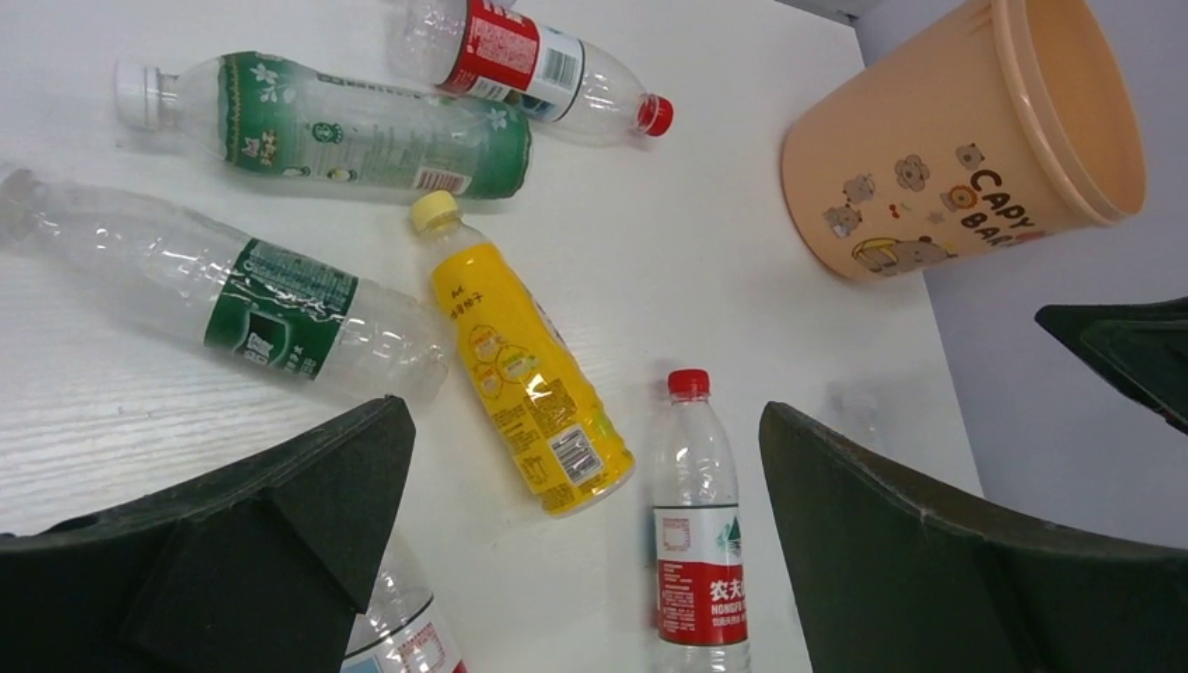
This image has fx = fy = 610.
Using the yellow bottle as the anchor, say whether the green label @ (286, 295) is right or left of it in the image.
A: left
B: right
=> A
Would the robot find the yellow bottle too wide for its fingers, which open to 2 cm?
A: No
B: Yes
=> B
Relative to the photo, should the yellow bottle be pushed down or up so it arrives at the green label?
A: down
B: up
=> B
